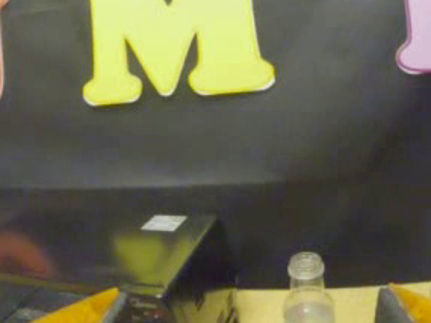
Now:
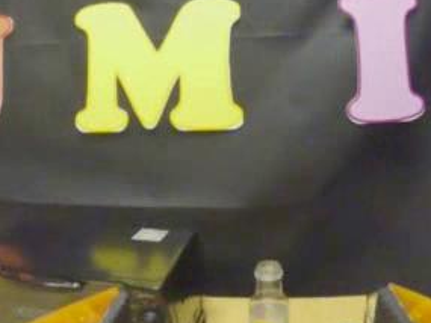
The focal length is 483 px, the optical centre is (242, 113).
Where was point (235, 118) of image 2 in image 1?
[264, 76]
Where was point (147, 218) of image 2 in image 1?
[171, 199]
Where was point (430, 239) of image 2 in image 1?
out of view
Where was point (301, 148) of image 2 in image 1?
[345, 107]
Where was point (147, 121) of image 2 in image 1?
[163, 87]
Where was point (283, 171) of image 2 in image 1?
[327, 137]
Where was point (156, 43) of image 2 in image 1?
out of view
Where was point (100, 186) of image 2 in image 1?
[118, 166]
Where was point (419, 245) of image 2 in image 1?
out of view
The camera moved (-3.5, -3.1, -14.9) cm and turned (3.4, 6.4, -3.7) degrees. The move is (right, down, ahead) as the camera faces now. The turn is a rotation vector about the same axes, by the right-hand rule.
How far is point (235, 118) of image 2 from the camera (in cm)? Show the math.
Same point in image 1: (264, 76)
Lens distortion: too large to triangulate
Depth by eye ≈ 95.3 cm
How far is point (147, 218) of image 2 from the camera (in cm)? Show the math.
Same point in image 1: (171, 199)
Lens distortion: too large to triangulate
Depth by eye ≈ 97.2 cm
